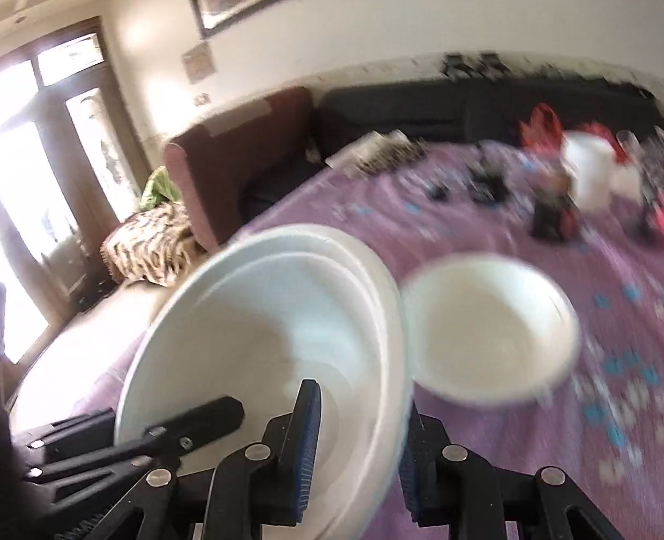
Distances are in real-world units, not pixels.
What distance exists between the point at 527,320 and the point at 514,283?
0.118 feet

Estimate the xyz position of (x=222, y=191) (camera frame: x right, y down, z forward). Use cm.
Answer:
(-50.8, -37.2, 144.8)

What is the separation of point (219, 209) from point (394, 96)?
1011mm

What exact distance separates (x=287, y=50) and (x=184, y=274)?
1523mm

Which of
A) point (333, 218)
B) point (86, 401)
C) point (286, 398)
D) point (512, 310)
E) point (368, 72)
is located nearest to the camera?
point (286, 398)

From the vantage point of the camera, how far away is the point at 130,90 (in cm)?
248.4

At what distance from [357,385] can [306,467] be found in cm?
7.1

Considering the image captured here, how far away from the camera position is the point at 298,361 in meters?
0.17

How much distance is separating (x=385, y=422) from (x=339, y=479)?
67 mm

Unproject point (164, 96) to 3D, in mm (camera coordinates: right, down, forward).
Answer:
(-1510, -1591, 2389)

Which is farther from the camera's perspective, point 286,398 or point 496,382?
point 496,382

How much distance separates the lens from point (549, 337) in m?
0.22

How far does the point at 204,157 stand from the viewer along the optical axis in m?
1.32

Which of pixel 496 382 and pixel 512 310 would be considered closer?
pixel 496 382

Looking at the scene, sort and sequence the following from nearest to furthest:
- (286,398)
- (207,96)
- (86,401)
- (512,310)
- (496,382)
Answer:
(286,398)
(496,382)
(512,310)
(86,401)
(207,96)

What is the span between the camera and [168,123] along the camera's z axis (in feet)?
8.45

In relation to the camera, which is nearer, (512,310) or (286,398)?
(286,398)

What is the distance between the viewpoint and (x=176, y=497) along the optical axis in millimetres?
58

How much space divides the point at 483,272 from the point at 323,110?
1681 mm

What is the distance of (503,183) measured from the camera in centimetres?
44.7

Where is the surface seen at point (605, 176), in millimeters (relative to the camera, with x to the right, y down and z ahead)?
(397, -152, 348)

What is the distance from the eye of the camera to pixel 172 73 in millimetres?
2197

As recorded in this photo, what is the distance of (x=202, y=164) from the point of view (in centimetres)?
131.8
